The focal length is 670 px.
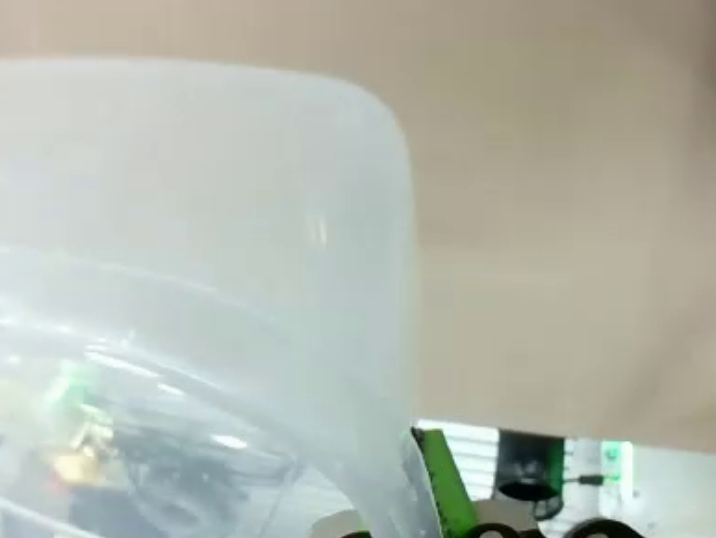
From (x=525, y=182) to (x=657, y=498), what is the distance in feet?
1.285

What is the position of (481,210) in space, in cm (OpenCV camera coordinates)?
(7.5, -3.6, 41.0)

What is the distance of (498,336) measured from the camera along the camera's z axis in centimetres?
47.1

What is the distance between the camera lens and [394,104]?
38.1 cm

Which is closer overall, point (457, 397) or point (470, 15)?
point (470, 15)

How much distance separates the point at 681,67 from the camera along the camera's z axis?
322 mm

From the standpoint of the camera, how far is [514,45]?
0.341m

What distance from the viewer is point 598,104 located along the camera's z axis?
349mm

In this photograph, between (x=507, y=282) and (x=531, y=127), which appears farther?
(x=507, y=282)

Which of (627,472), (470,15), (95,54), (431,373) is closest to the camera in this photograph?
(470,15)

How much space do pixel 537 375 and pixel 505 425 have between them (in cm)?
6.5

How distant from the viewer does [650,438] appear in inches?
19.73

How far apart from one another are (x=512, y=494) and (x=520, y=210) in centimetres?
40.0

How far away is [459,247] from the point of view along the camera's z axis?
1.419 feet

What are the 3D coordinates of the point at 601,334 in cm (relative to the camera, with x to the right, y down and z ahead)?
(16.9, 4.4, 44.6)

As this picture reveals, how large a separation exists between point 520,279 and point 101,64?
308 mm

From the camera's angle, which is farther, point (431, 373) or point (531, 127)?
point (431, 373)

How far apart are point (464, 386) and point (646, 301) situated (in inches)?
6.23

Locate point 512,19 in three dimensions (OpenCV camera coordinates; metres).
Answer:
(0.079, -0.132, 0.333)

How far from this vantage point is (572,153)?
371 mm

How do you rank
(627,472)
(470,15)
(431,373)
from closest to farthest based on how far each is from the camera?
(470,15)
(431,373)
(627,472)

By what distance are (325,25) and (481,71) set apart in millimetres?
89

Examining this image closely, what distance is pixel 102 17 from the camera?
38.4 cm
